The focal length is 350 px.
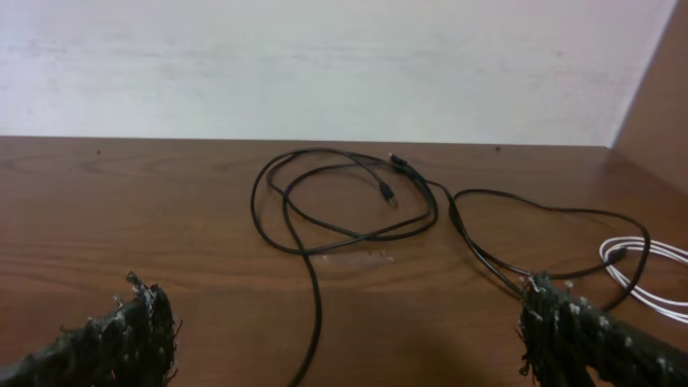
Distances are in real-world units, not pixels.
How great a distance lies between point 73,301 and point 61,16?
1.434 feet

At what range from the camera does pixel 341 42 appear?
1.759 feet

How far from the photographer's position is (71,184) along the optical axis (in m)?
0.469

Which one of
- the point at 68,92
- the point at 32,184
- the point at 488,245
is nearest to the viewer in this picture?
the point at 488,245

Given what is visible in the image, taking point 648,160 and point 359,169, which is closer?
point 359,169

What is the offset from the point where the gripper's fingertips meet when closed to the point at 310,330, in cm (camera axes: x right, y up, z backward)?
(-2.5, -7.8, -18.9)

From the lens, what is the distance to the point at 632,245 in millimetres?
389

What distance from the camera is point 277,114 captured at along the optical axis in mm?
589

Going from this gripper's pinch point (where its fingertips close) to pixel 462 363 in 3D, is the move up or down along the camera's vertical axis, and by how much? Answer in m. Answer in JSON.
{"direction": "down", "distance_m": 0.095}

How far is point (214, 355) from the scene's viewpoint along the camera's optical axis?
0.263 m

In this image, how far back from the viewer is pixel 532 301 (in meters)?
0.087

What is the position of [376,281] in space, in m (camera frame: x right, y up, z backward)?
(0.034, -0.085, -0.333)

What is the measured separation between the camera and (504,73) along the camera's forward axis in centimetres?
57.4

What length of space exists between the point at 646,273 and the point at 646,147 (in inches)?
13.48

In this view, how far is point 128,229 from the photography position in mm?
389

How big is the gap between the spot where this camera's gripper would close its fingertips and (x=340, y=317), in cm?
21.4

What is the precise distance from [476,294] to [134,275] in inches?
12.63

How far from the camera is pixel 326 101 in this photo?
582 millimetres

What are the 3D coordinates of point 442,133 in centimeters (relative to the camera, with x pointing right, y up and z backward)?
(18.1, 10.4, -62.2)

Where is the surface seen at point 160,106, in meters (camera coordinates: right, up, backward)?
(-0.298, 0.140, -0.573)

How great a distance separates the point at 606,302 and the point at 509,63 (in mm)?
400

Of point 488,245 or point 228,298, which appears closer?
point 228,298

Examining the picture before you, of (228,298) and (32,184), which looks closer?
(228,298)

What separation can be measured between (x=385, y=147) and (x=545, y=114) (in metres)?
0.292

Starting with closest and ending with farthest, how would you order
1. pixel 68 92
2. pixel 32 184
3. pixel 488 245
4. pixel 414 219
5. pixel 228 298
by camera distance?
pixel 228 298 → pixel 488 245 → pixel 414 219 → pixel 32 184 → pixel 68 92

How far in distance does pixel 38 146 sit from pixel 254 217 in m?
0.431

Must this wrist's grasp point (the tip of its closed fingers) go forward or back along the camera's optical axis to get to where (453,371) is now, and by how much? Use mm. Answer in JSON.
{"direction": "forward", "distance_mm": 161}
